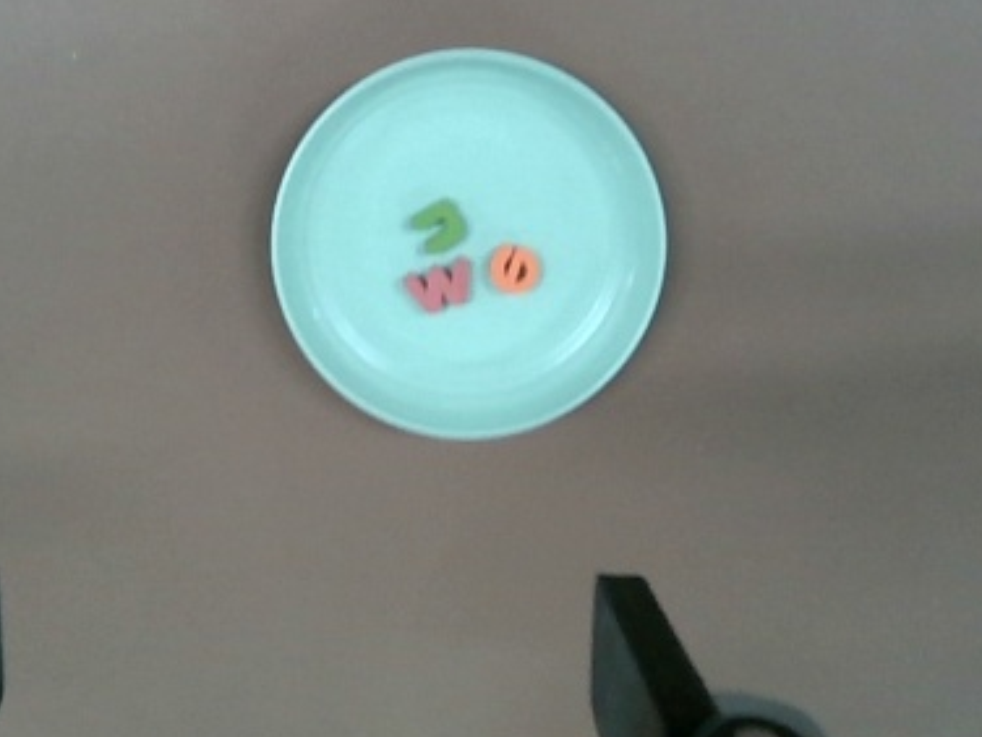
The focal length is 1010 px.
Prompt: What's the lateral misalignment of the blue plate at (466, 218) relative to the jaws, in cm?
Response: 6.3 cm right

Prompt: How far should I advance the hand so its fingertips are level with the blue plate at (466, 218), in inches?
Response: 14.4 in

